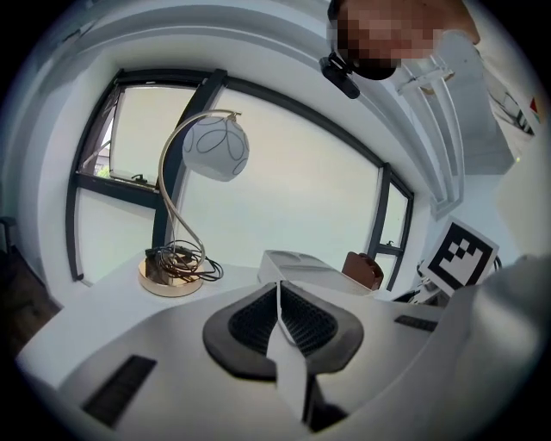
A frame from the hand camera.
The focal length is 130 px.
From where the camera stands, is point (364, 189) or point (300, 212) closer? point (300, 212)
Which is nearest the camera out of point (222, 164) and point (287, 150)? point (222, 164)
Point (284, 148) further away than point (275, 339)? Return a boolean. true
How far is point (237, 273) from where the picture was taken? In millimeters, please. 353
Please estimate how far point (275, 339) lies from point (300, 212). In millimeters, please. 752
